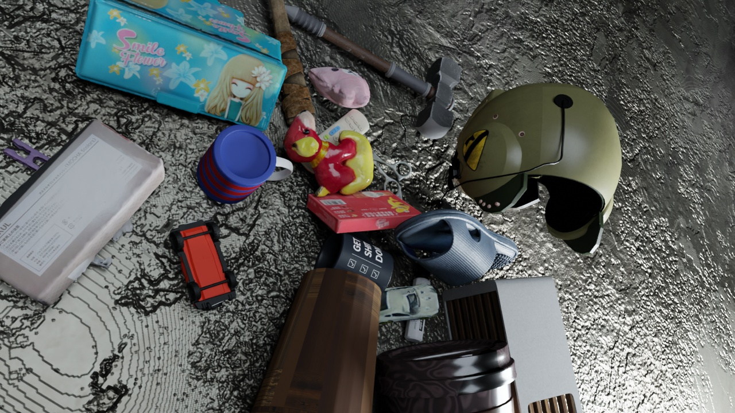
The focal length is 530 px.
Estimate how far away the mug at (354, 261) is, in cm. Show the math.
Edges: (321, 248), (393, 271)
Actual size across the view ~ 10.0 cm
Size in the image = sqrt((393 - 321)**2 + (271 - 248)**2) = 76 px
Distance from the camera = focal length * actual size / size in the image = 530 * 10.0 / 76 = 69.7 cm
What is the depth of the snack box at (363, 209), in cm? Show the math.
Edges: (314, 214), (415, 208)
Actual size across the view ~ 13.7 cm
Size in the image = sqrt((415 - 314)**2 + (214 - 208)**2) = 101 px
Distance from the camera = focal length * actual size / size in the image = 530 * 13.7 / 101 = 71.9 cm
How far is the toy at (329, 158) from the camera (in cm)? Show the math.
Edges: (285, 151), (372, 151)
Actual size across the view ~ 11.6 cm
Size in the image = 372 - 285 = 87 px
Distance from the camera = focal length * actual size / size in the image = 530 * 11.6 / 87 = 70.7 cm
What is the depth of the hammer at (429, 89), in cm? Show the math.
Edges: (288, 5), (441, 138)
Actual size across the view ~ 31.8 cm
Size in the image = sqrt((441 - 288)**2 + (138 - 5)**2) = 203 px
Distance from the camera = focal length * actual size / size in the image = 530 * 31.8 / 203 = 83.0 cm
